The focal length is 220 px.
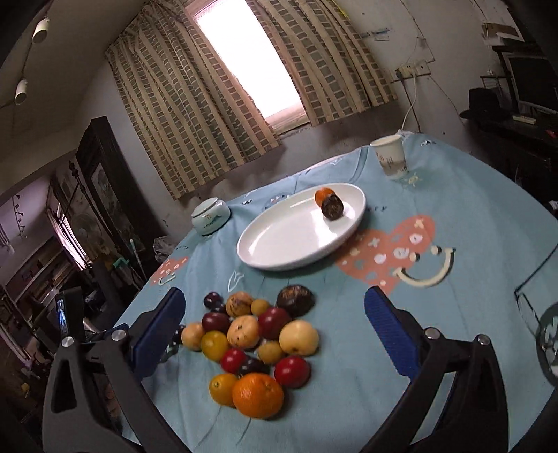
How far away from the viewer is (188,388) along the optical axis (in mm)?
199

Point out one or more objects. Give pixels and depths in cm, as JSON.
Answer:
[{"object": "white plate", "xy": [279, 244], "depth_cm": 40.3}, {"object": "paper cup", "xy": [390, 155], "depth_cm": 36.9}, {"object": "dark mangosteen", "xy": [332, 207], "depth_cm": 37.5}, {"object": "big orange", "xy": [257, 394], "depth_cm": 13.7}]

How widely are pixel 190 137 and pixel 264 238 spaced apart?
1122 mm

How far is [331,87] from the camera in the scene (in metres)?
0.81

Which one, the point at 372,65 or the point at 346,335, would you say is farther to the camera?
the point at 372,65

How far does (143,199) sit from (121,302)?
1.09 m

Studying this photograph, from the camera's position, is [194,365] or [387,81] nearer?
[194,365]

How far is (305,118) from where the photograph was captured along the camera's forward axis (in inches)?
41.35

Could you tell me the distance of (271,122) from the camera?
1.12m

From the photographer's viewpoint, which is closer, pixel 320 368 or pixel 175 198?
pixel 320 368

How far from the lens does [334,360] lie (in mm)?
172

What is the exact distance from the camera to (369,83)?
2.486 ft

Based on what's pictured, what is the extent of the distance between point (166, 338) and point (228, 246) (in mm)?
446

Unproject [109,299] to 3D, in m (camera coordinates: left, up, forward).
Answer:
(1.722, -0.739, 1.622)

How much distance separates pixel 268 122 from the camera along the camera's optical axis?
3.669ft

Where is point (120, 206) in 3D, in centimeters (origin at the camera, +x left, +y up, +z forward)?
(129.1, 17.8, 143.6)

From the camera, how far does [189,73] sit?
35.41 inches

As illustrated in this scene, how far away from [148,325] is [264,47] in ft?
4.29
